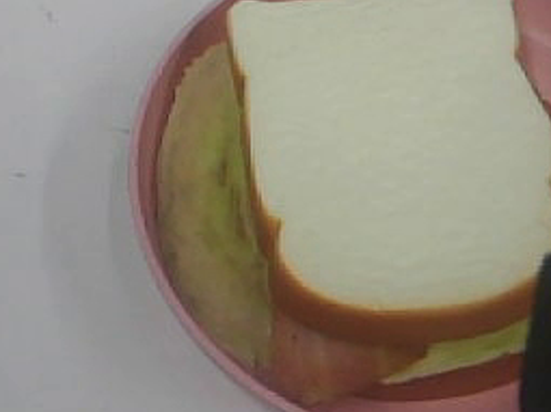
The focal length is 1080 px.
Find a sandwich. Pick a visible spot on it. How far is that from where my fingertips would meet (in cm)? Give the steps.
Where the fingertips would meet: at (218, 335), depth ≈ 12.0 cm
Sandwich: at (372, 182), depth ≈ 35.0 cm
Forward = object depth − fingertip depth = 35.0 − 12.0 = 23.0 cm
Right of the fingertips ≈ 5.1 cm
Down from the fingertips ≈ 1.0 cm
Distance = √(forward² + right² + down²) = √(23.0² + 5.1² + 1.0²) = 23.6 cm
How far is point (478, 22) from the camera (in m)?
0.392
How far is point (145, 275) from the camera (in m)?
0.393
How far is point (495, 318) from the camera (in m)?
0.329
